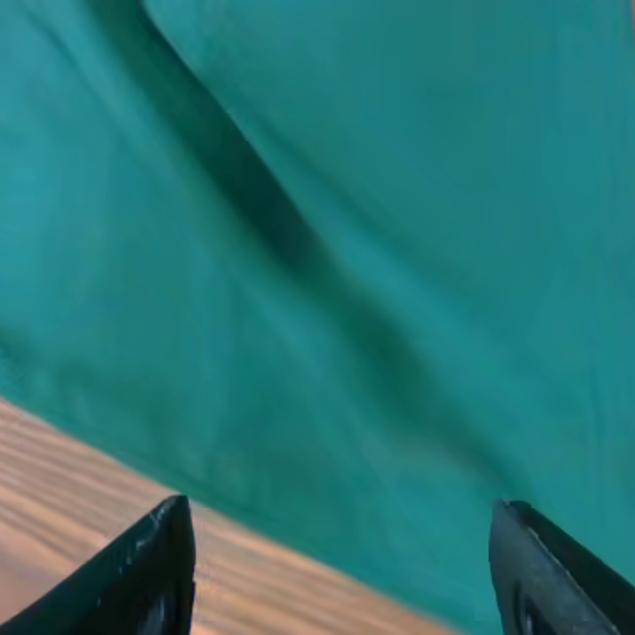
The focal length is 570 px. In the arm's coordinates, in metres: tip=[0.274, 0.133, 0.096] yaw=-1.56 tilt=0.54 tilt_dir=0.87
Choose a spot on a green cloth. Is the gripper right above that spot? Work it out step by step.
Green cloth: pixel (258, 223)
Spot straight below the gripper: (490, 397)
Gap right in the image ≈ -0.091 m
Gap up in the image ≈ 0.060 m
Image right, in the arm's axes = (cos(yaw), sin(yaw)) = (cos(-1.56), sin(-1.56)) = (0.011, -1.000)
Image up, in the arm's axes = (-sin(yaw), cos(yaw)) = (1.000, 0.011)
Move = gap right × image right + gap up × image up = -0.091 × (0.011, -1.000) + 0.060 × (1.000, 0.011) = (0.059, 0.092) m
New position = tip + move = (0.274, 0.133) + (0.059, 0.092) = (0.333, 0.225) m
Length of the move = √(0.059² + 0.092²) = 0.109 m
Lined up (within 0.02 m)? 0.109 ≥ 0.02, so no
